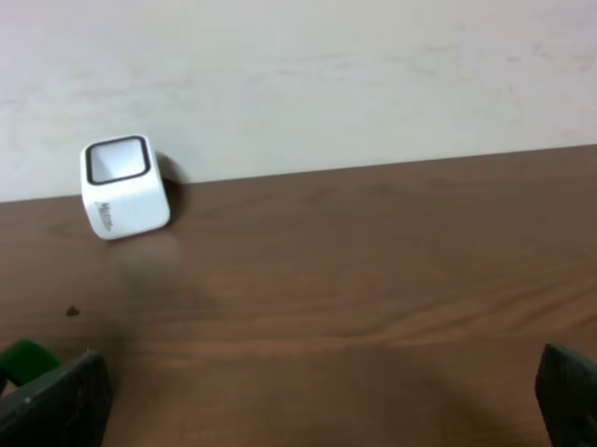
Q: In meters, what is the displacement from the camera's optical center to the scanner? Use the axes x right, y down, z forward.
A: (-0.217, -0.051, 0.468)
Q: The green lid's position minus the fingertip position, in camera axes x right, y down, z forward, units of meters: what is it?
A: (-0.177, 0.041, 0.159)
